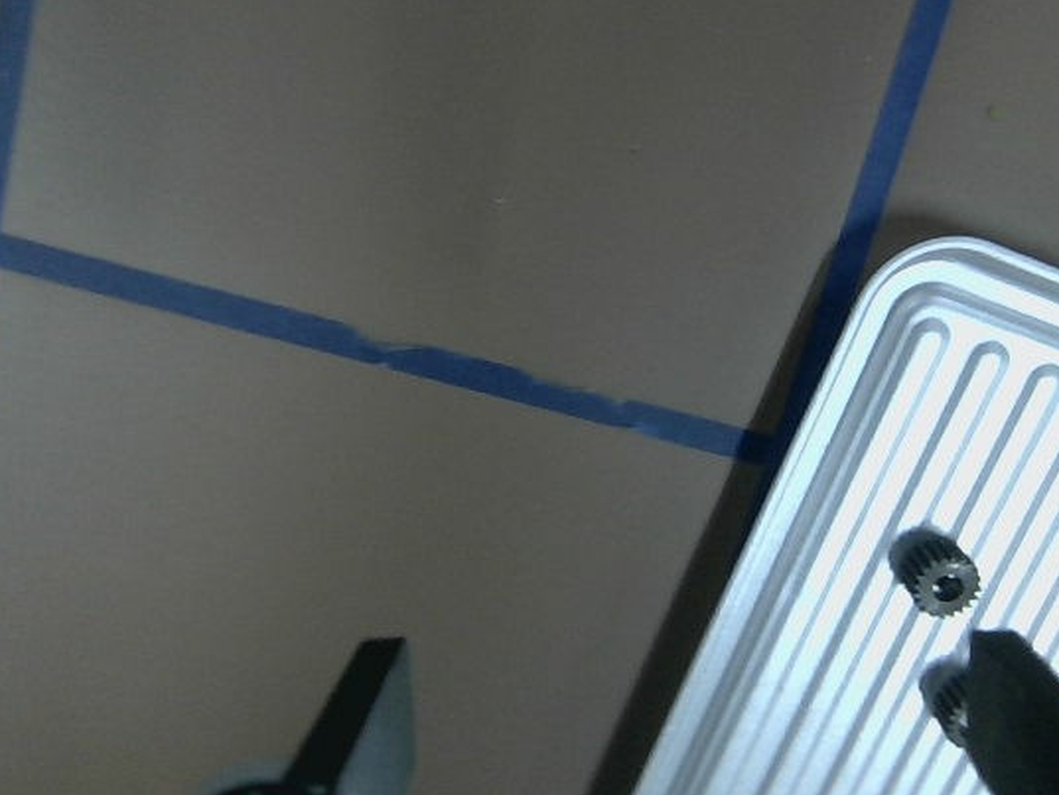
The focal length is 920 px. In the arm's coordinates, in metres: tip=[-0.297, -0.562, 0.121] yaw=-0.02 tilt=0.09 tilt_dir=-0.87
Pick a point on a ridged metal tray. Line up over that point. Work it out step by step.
Ridged metal tray: at (1012, 407)
Spot straight below the gripper: (635, 453)
Offset right in the image ~ 0.114 m
Offset up in the image ~ 0.010 m
Image right, in the arm's axes = (cos(yaw), sin(yaw)) = (cos(-0.02), sin(-0.02)) = (1.000, -0.020)
Image up, in the arm's axes = (-sin(yaw), cos(yaw)) = (0.020, 1.000)
Move = offset right * image right + offset up * image up = 0.114 * (1.000, -0.020) + 0.010 * (0.020, 1.000) = (0.114, 0.008) m
New position = tip + move = (-0.297, -0.562) + (0.114, 0.008) = (-0.183, -0.554) m
Distance to move = sqrt(0.114**2 + 0.008**2) = 0.114 m
Lined up before moving (within 0.02 m)? 0.114 >= 0.02, so no
